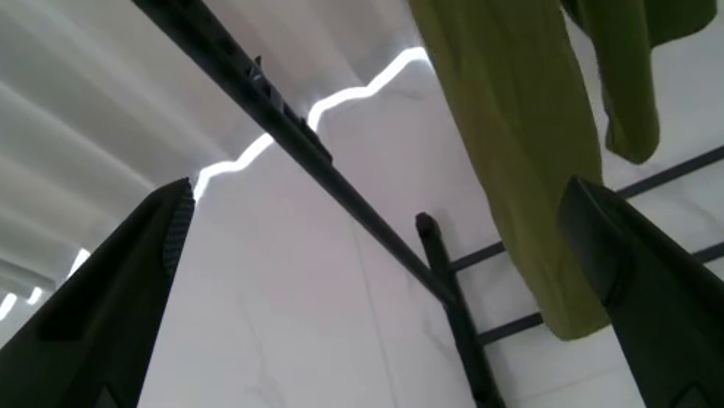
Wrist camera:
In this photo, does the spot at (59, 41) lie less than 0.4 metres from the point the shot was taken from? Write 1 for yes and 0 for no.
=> 0
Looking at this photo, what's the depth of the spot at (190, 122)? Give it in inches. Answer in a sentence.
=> Seen from the camera, the spot at (190, 122) lies at a depth of 47.5 inches.
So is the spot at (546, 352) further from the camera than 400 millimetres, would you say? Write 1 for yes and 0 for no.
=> 1
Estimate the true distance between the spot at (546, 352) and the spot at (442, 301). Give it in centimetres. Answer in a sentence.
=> Going straight from the spot at (546, 352) to the spot at (442, 301) covers 17.6 centimetres.
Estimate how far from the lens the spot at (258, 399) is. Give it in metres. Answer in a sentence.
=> Seen from the camera, the spot at (258, 399) lies at a depth of 0.939 metres.
